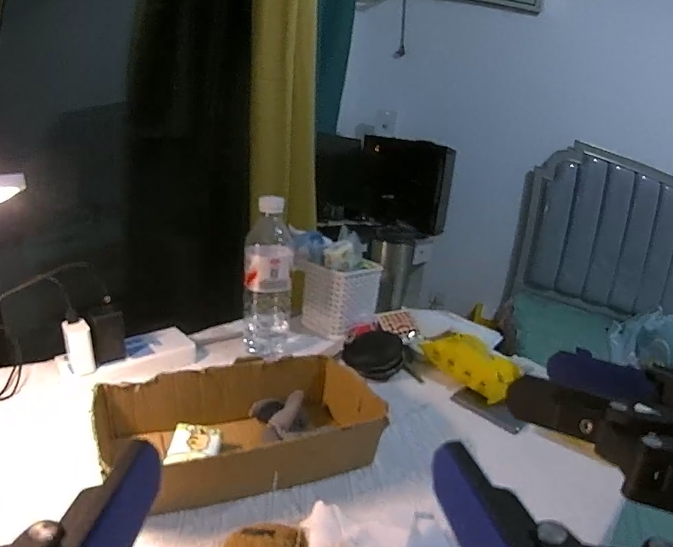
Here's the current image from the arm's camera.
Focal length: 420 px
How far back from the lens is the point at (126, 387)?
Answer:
0.36 meters
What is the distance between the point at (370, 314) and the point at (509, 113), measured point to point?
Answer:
1.86 meters
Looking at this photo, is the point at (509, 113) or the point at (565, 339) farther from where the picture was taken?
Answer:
the point at (509, 113)
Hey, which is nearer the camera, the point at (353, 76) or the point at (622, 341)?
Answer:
the point at (622, 341)
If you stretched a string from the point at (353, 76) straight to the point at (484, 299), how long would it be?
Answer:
1.47 meters
